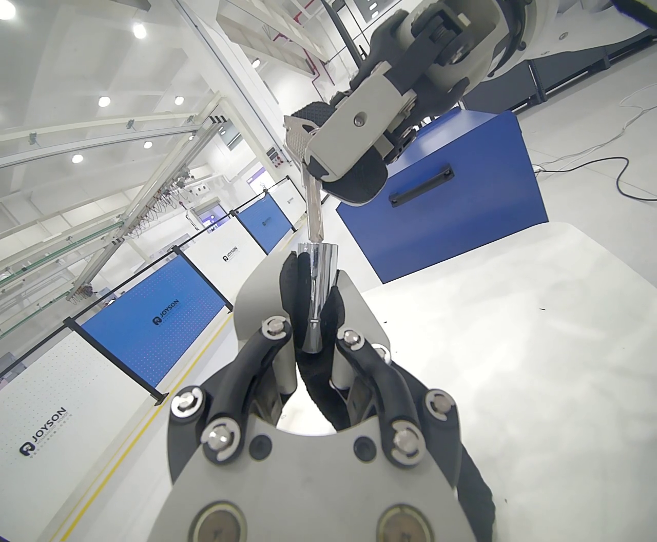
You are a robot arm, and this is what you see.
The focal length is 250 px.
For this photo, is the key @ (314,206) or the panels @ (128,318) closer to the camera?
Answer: the key
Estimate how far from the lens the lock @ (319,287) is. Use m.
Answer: 0.117 meters
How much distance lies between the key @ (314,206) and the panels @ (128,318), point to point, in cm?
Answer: 320.3 centimeters
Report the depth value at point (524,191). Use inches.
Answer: 19.3 inches
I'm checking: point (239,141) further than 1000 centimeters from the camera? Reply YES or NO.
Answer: NO
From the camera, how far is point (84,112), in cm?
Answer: 371.9 centimeters
